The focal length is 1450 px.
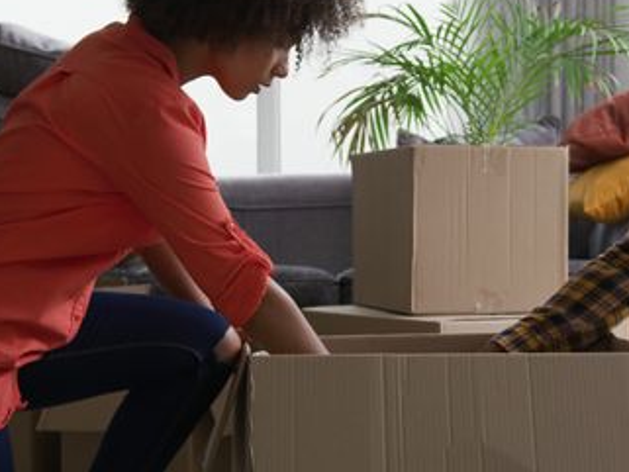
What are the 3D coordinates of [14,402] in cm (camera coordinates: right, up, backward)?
(-30, -17, -147)

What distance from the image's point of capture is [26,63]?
11.9 ft

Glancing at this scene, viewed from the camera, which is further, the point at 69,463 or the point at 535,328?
the point at 69,463

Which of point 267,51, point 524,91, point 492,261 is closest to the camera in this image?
point 267,51

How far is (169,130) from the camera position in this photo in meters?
1.43

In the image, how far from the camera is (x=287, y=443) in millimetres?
1157

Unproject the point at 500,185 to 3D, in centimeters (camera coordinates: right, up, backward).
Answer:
(31, 9, -243)

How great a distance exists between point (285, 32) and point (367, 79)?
3916 millimetres

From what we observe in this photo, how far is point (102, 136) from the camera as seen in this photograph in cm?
145

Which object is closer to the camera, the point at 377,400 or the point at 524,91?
the point at 377,400

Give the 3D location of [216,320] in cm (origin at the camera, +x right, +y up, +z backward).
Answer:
(-11, -10, -171)

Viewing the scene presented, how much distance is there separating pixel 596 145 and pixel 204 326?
75.9 inches

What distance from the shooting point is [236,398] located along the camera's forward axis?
4.39 ft

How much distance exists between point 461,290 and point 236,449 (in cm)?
113

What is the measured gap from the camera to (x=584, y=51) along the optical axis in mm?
3753

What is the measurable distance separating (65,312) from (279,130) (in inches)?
162

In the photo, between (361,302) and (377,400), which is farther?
(361,302)

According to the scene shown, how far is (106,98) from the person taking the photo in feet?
4.76

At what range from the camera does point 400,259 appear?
245 cm

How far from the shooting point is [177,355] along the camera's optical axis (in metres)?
1.67

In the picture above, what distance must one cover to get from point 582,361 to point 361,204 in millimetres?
1538

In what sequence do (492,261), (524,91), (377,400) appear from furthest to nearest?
1. (524,91)
2. (492,261)
3. (377,400)

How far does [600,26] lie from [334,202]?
36.6 inches
